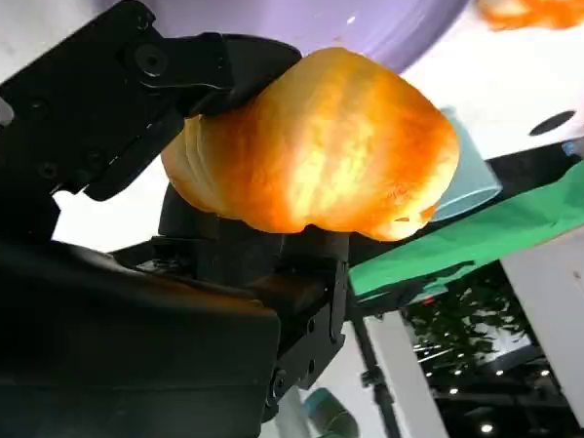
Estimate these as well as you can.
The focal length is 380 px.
Point to a plate.
=> (x=295, y=8)
What's the extra depth of point (x=417, y=325) beyond point (x=511, y=272)? Round it.
=> Around 1.6 m.
